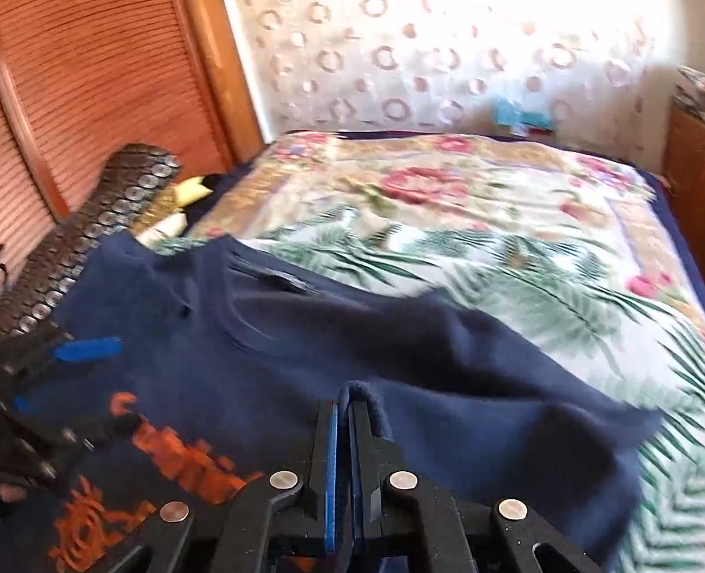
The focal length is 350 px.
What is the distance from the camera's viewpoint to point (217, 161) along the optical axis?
3.967 feet

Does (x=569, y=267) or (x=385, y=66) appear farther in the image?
(x=385, y=66)

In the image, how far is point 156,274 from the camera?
27.4cm

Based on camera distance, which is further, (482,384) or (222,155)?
(222,155)

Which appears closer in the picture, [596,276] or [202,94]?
[596,276]

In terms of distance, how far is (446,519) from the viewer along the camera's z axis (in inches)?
2.24

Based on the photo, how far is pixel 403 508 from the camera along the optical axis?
65 mm

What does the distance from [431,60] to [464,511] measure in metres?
1.901

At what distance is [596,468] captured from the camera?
0.321ft

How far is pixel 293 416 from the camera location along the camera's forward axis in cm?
16.5

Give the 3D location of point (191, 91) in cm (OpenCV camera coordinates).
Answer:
(-55.0, -70.4, 101.5)

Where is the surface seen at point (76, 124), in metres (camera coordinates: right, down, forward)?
(-0.727, -0.464, 0.658)

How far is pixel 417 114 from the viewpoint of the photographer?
171.9 cm

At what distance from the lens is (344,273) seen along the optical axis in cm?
25.5

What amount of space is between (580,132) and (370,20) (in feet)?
3.867

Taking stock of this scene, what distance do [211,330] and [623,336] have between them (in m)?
0.257

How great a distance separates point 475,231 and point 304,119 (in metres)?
1.657

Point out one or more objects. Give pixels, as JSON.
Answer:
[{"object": "slatted wooden door", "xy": [58, 76]}]
